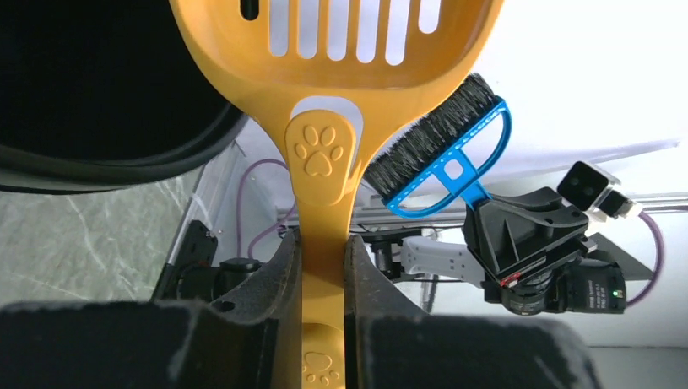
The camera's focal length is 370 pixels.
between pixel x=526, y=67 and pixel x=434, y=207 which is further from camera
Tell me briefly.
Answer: It's pixel x=526, y=67.
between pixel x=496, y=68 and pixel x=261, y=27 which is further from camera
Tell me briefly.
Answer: It's pixel x=496, y=68.
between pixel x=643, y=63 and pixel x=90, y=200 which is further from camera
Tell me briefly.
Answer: It's pixel x=643, y=63.
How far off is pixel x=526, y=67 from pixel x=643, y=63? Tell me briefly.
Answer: 18.8 cm
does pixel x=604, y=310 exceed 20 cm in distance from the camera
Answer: yes
